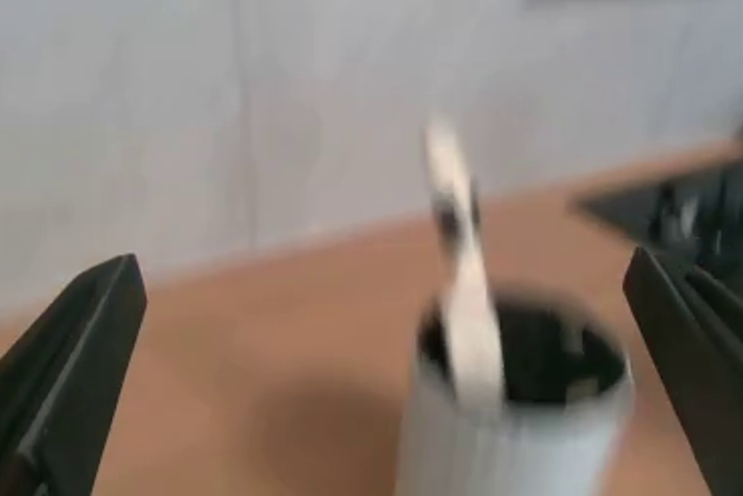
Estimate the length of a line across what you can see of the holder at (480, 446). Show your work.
Real size ≈ 13.5 cm
Edges: (402, 432), (604, 468)
Apparent size = √((604 − 402)² + (468 − 432)²) = 205 px
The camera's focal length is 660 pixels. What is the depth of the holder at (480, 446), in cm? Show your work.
Depth = focal length × real size ÷ apparent size = 660 × 13.5 ÷ 205 = 43.5 cm
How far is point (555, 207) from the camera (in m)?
1.027
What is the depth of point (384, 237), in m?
0.921
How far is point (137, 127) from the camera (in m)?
0.751
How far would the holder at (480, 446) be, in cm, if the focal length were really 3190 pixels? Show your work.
Depth = focal length × real size ÷ apparent size = 3190 × 13.5 ÷ 205 = 210.1 cm
